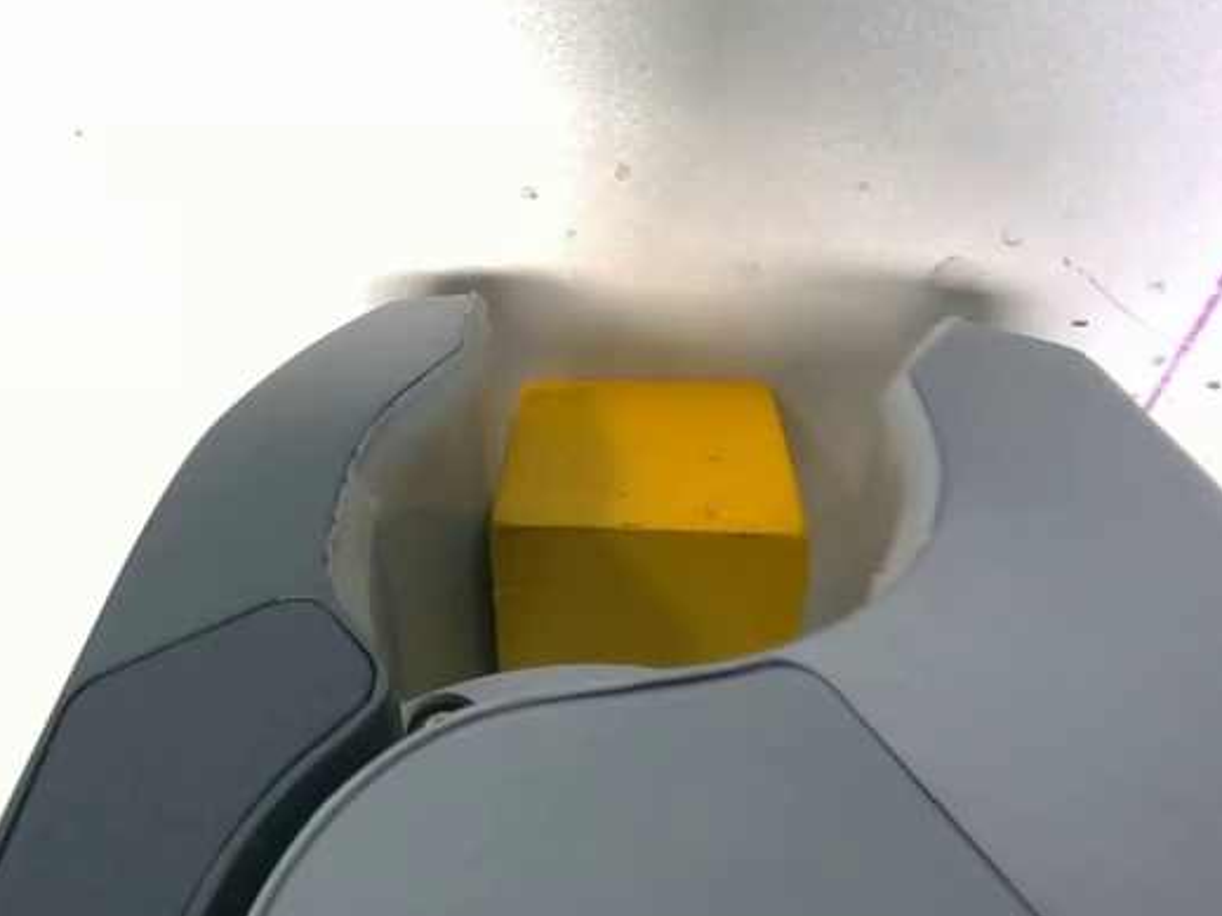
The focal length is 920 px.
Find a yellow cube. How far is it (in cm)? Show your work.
Position in the image: (648, 507)
Edges: (492, 525), (803, 521)
Apparent size = √((803 − 492)² + (525 − 521)²) = 311 px
True size ≈ 3.9 cm
Depth = focal length × true size ÷ apparent size = 920 × 3.9 ÷ 311 = 11.5 cm
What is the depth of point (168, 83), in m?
0.138
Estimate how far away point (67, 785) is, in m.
0.064
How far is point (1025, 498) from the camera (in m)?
0.073
